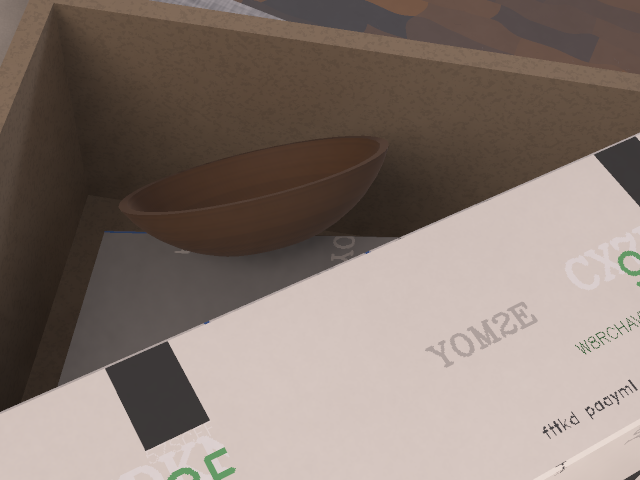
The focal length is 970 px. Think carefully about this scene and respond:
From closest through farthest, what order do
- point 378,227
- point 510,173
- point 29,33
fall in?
1. point 29,33
2. point 510,173
3. point 378,227

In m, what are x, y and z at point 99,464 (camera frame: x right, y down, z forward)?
(-0.037, 0.038, 0.163)

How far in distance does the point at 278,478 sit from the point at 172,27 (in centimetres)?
23.2

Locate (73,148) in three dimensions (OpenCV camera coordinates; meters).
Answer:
(-0.105, -0.039, 0.413)

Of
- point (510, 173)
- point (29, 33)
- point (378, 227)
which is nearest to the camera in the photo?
point (29, 33)

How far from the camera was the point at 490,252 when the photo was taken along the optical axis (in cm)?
19.5

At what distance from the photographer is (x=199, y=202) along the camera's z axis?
0.37m

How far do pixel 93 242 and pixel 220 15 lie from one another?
0.433 feet

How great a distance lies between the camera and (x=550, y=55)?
62.18 inches

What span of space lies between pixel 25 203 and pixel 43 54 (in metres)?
0.06

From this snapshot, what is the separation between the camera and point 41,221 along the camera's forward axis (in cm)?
38.2

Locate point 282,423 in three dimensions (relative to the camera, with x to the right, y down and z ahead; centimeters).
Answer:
(-0.7, 3.2, 17.0)

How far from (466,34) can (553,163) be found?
124.2cm

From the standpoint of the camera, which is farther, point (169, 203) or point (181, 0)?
point (181, 0)

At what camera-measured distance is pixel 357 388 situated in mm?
176

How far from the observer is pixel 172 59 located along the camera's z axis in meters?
0.37

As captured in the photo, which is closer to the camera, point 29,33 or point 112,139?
point 29,33

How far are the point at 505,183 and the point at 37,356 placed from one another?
0.684 feet

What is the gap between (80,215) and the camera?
44.3 cm

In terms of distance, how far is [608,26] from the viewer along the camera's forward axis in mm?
1631

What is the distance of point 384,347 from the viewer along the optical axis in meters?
0.18

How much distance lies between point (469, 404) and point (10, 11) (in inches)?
11.74

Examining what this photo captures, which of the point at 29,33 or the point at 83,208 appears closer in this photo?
the point at 29,33
